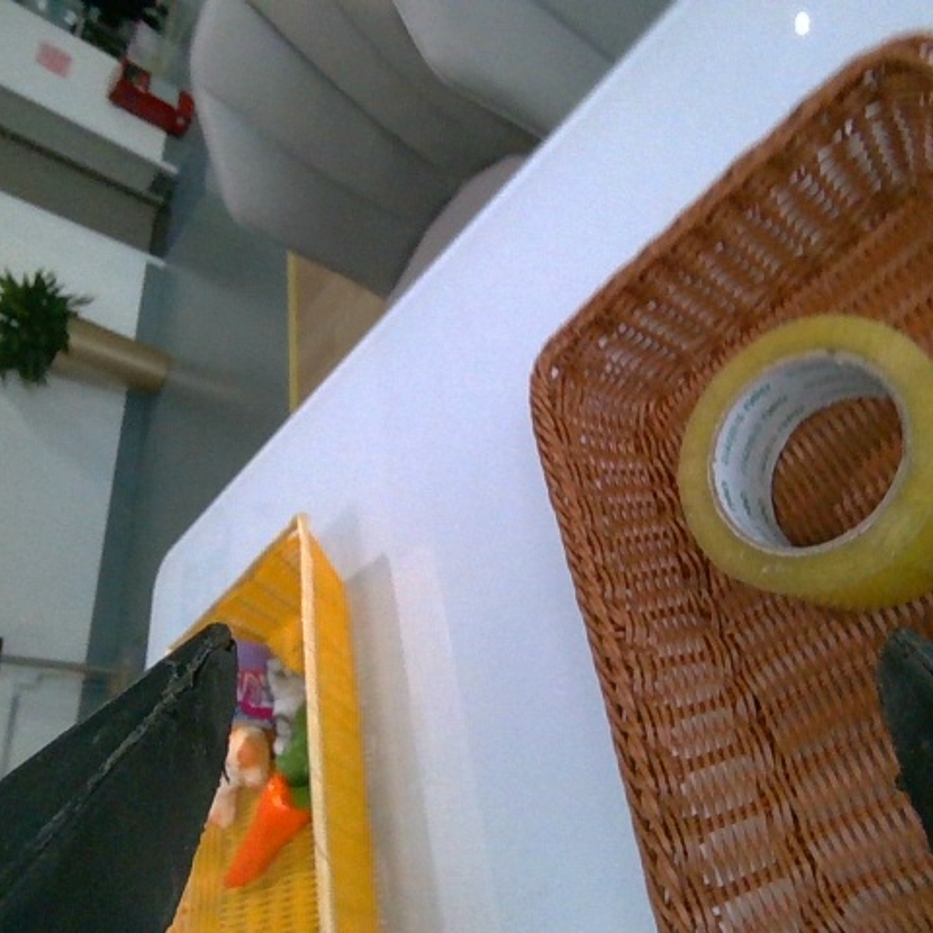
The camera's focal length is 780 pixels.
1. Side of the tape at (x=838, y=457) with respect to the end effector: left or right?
Right.
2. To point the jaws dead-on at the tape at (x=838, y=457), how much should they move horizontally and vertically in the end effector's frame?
0.143 m to the right / 0.093 m down.
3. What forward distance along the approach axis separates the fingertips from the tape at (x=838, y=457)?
Approx. 0.222 m.
